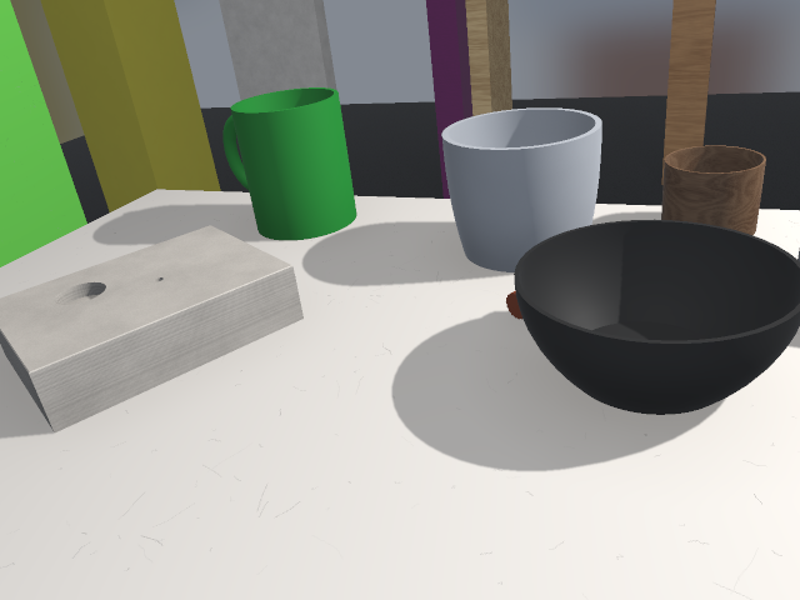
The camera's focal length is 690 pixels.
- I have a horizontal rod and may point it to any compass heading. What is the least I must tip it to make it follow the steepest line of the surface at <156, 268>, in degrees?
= 0
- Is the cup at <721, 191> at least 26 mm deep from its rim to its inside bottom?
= Yep.
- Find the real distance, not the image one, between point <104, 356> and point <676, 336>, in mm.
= 261
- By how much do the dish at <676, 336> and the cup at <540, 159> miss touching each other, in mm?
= 46
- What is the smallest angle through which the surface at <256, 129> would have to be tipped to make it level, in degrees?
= 90
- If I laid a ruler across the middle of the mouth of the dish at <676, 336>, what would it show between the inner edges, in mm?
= 108
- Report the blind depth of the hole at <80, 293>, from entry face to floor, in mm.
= 8
